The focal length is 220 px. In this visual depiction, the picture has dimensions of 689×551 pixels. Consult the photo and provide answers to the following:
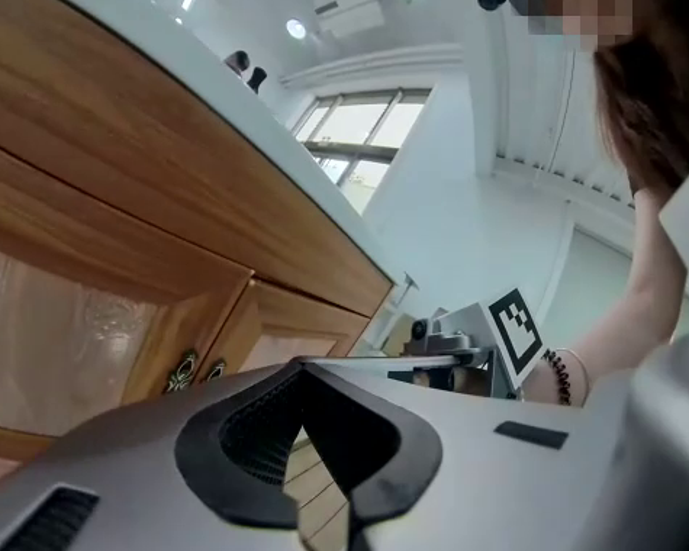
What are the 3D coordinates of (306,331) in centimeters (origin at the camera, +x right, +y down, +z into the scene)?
(-4.3, 6.6, 25.2)

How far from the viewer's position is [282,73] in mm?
4288

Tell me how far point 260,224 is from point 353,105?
210.21 inches

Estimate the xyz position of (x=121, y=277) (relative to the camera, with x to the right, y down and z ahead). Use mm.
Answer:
(-124, 5, 85)

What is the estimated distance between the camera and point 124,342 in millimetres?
100

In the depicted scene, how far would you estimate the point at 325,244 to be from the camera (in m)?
0.207

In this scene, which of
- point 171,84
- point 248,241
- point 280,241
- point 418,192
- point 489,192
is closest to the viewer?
point 171,84

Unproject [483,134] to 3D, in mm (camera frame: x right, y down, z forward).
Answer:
(1447, -1341, 1807)

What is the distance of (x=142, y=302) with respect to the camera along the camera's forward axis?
0.102 metres

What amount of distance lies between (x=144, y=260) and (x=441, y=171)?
10.267ft

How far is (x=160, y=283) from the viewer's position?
0.106 metres

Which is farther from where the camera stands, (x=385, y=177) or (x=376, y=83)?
(x=376, y=83)

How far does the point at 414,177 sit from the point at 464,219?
87.8 centimetres

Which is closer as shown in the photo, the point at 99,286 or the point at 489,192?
the point at 99,286

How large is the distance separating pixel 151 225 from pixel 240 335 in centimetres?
11.9

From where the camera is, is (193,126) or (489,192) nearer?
(193,126)

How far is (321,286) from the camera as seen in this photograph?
0.764 feet

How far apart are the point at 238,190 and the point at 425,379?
0.169 m

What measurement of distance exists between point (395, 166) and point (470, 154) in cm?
101.8

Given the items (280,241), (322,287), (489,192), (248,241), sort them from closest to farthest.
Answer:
(248,241) → (280,241) → (322,287) → (489,192)

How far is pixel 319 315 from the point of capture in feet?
0.845

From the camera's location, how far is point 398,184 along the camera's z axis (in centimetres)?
281.4

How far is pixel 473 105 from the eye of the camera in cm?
155.5
